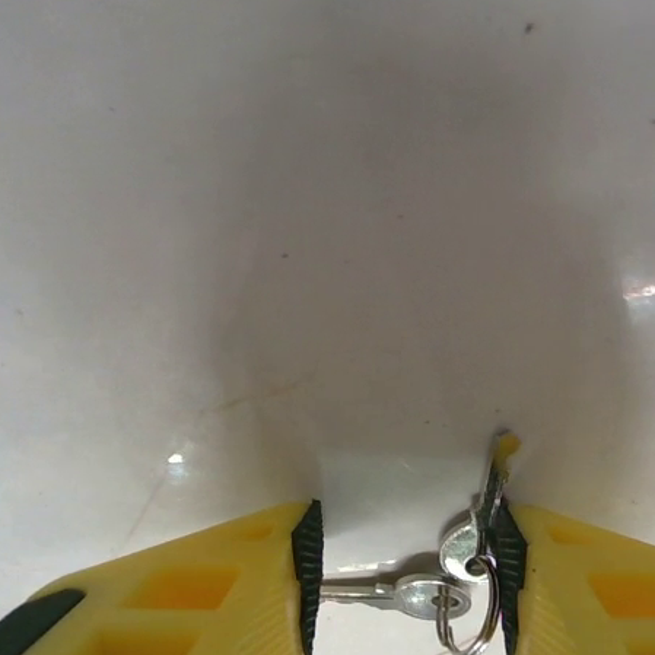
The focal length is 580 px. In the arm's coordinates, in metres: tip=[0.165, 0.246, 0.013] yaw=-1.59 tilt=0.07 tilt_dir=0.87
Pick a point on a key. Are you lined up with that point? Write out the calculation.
Key: at (417, 594)
Going straight down, the gripper lands at: (412, 525)
Offset right in the image ≈ 0.001 m
Offset up in the image ≈ -0.015 m
Image right, in the arm's axes = (cos(yaw), sin(yaw)) = (cos(-1.59), sin(-1.59)) = (-0.019, -1.000)
Image up, in the arm's axes = (-sin(yaw), cos(yaw)) = (1.000, -0.019)
Move = offset right × image right + offset up × image up = 0.001 × (-0.019, -1.000) + (-0.015) × (1.000, -0.019) = (-0.015, -0.001) m
Target = tip + move = (0.165, 0.246) + (-0.015, -0.001) = (0.150, 0.245) m
Distance to move = √((-0.015)² + (-0.001)²) = 0.015 m
Lined up (within 0.02 m)? 0.015 < 0.02, so yes
